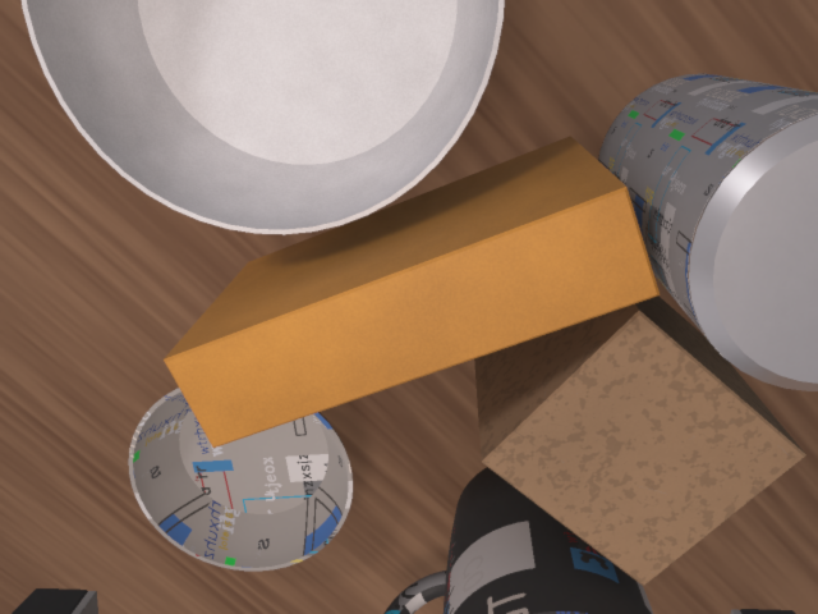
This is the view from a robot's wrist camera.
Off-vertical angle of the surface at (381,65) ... 90 deg
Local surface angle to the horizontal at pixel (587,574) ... 89 deg
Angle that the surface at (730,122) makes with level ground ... 90 deg
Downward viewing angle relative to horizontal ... 69 deg
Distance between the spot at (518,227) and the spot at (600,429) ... 72 mm
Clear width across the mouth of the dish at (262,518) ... 89 mm
